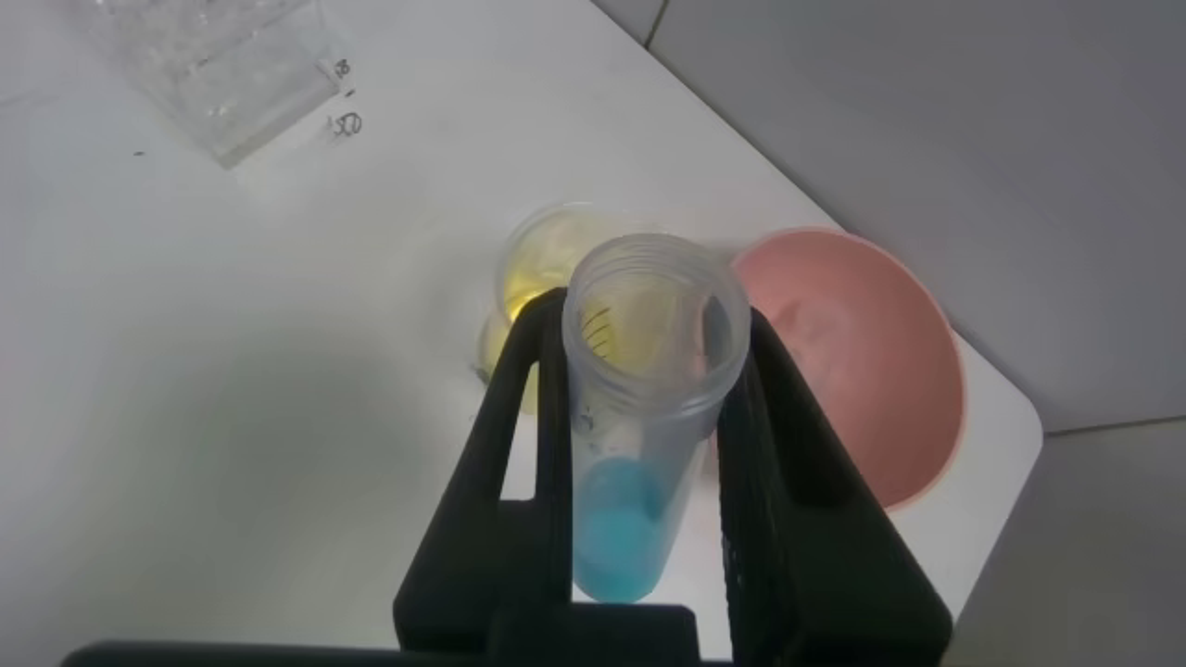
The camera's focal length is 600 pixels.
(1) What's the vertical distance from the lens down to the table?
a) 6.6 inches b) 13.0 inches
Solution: b) 13.0 inches
